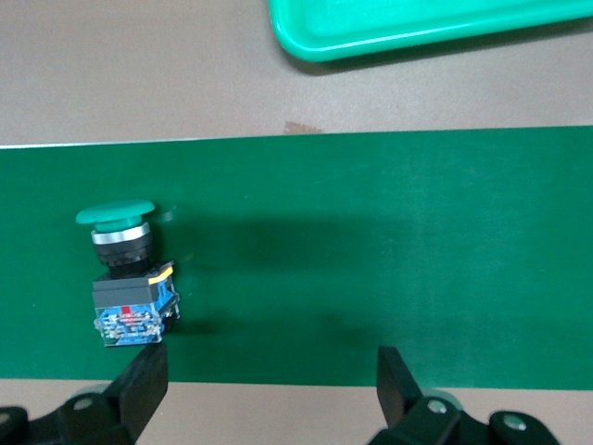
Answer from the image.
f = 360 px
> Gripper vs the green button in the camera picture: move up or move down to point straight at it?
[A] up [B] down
A
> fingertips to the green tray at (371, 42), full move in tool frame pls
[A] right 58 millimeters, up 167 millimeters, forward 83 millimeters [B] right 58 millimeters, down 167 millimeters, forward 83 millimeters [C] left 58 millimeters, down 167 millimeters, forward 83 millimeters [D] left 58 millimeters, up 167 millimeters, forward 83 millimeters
A
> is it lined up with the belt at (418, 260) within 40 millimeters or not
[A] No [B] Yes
A
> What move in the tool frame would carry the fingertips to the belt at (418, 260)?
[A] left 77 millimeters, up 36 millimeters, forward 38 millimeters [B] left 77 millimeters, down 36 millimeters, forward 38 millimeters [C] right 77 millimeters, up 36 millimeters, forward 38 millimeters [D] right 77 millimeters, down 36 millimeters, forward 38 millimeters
C
